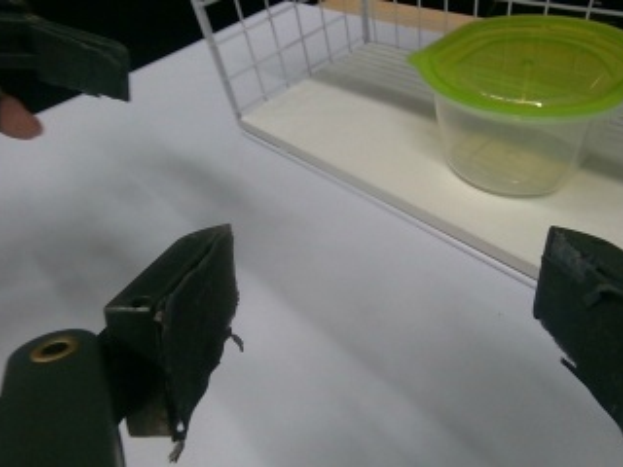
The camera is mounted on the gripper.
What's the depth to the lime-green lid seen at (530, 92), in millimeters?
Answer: Maybe 190 mm.
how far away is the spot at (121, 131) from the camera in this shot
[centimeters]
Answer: Depth: 38.7 cm.
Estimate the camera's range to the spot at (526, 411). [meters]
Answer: Somewhere near 0.161 m.
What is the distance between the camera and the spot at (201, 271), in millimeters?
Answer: Depth: 81 mm.
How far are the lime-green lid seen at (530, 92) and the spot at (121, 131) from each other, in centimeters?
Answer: About 33.5 cm.
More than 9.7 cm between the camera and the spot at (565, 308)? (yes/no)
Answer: no
